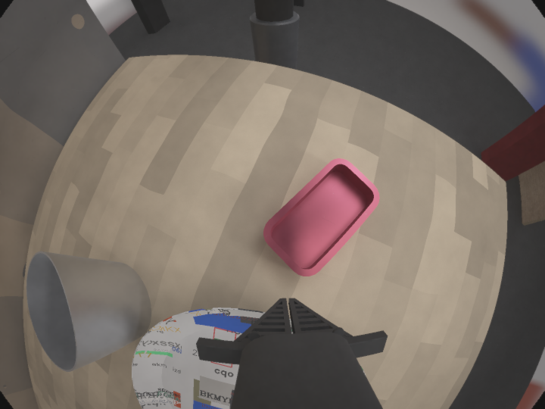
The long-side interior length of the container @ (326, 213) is 9.1 cm.
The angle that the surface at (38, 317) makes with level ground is 90 deg.
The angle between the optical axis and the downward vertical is 15 deg.
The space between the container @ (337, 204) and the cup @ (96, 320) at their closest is 13.5 cm.
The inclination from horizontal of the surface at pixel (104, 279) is 88 deg.
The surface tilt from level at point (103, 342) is 89 deg.
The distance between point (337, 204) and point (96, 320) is 22.3 cm.
